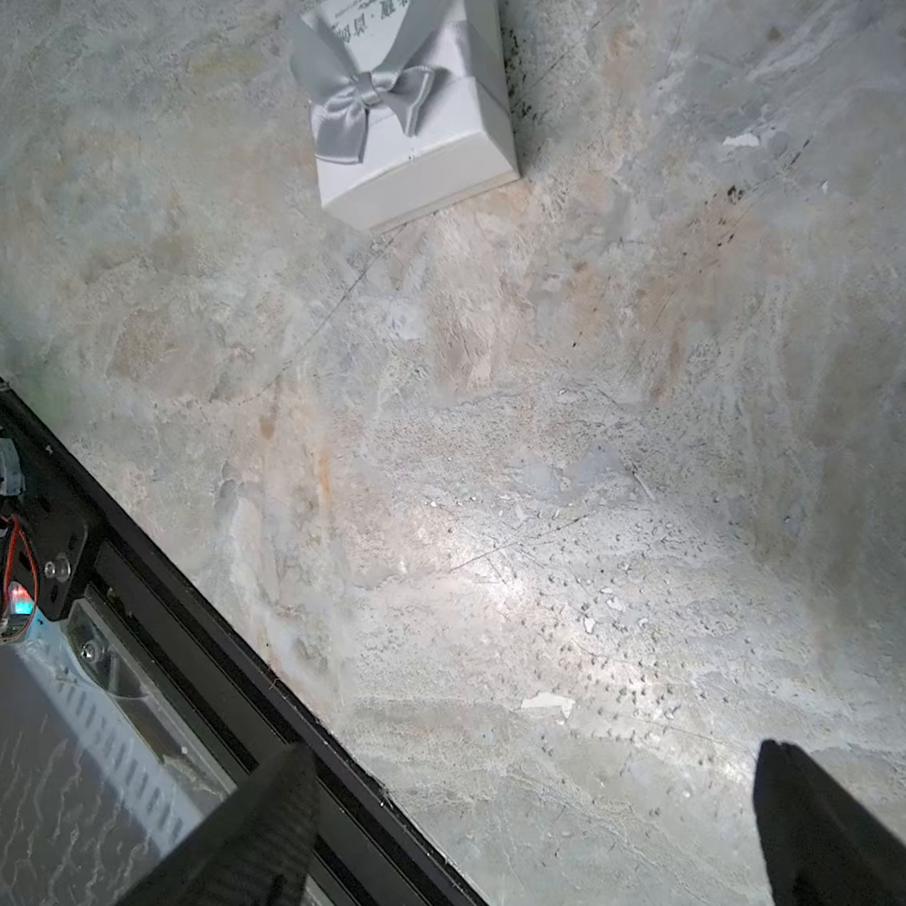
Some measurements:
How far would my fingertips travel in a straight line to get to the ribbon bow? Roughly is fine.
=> 24 centimetres
